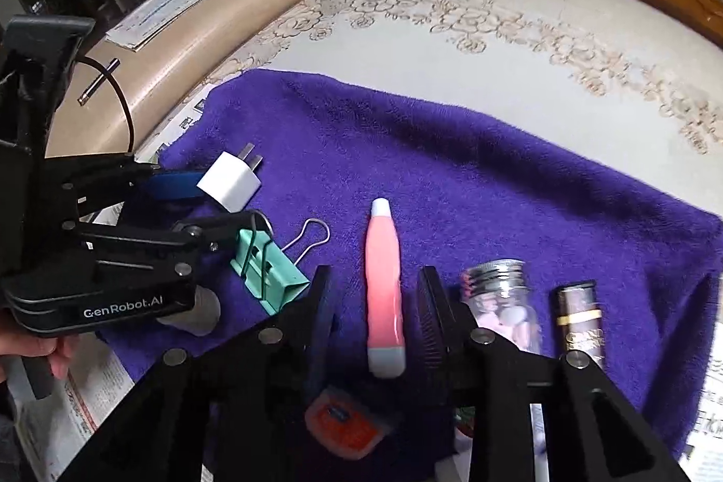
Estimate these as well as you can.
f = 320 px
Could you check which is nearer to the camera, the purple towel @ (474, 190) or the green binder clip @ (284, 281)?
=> The green binder clip.
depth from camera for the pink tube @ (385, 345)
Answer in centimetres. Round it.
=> 13 cm.
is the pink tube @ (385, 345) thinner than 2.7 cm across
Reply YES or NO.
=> YES.
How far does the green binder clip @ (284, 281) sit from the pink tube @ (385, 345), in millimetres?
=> 56 mm.
